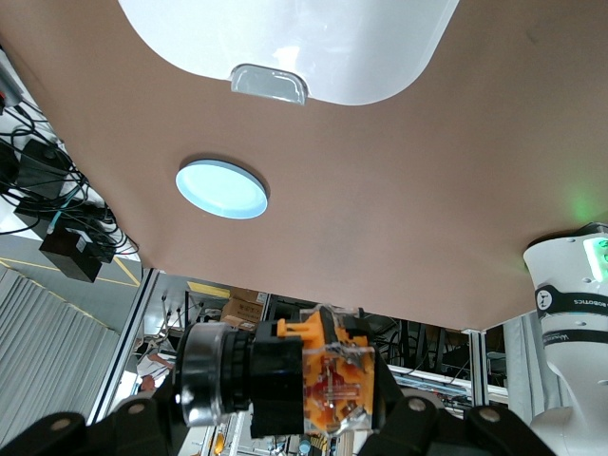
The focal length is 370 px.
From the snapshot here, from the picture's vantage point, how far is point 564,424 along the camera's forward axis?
549mm

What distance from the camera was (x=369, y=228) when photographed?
2.599ft

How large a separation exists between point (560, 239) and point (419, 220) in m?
0.252

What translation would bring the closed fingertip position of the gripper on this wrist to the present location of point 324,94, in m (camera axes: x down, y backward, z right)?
(-0.173, -0.145, 0.026)

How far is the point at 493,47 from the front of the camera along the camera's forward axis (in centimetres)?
40.7

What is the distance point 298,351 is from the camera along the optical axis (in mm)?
123

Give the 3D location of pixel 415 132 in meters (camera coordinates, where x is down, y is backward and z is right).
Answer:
(-0.141, -0.533, 0.159)

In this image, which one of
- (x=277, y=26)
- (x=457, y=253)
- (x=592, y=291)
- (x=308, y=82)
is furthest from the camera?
(x=457, y=253)

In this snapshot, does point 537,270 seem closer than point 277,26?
No

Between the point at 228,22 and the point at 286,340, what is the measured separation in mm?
242

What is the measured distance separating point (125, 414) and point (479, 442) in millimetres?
99

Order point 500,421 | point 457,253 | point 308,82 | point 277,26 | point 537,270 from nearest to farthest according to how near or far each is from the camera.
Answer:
point 500,421
point 277,26
point 308,82
point 537,270
point 457,253

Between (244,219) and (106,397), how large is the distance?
0.786 m

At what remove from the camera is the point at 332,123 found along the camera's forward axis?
54.7cm

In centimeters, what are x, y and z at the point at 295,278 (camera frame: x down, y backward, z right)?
(15.0, -111.7, -3.2)

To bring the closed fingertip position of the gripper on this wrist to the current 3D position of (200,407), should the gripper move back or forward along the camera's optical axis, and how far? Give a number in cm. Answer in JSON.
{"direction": "back", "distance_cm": 4.2}

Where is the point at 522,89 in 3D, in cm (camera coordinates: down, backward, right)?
(-17.1, -44.6, 26.5)

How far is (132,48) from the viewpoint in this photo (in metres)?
0.489

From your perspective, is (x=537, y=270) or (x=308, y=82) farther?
(x=537, y=270)

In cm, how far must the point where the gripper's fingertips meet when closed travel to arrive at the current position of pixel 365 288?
95.4

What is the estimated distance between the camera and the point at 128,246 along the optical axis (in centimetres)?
111.8

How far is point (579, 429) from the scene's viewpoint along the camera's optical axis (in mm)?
525

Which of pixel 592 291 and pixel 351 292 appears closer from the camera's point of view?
pixel 592 291

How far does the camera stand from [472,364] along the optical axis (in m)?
1.266

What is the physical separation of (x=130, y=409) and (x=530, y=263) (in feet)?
2.628

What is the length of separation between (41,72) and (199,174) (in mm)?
284

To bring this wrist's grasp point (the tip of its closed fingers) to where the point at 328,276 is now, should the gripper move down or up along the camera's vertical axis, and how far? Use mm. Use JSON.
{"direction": "down", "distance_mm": 77}
